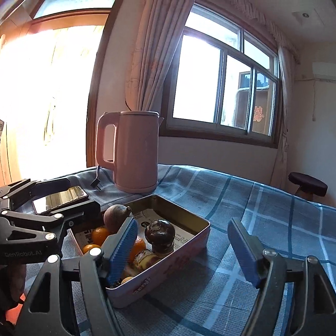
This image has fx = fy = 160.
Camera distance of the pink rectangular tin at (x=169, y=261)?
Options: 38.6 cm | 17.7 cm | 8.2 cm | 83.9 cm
17.7 cm
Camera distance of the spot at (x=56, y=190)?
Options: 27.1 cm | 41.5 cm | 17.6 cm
17.6 cm
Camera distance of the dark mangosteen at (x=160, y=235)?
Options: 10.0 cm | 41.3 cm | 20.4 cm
20.4 cm
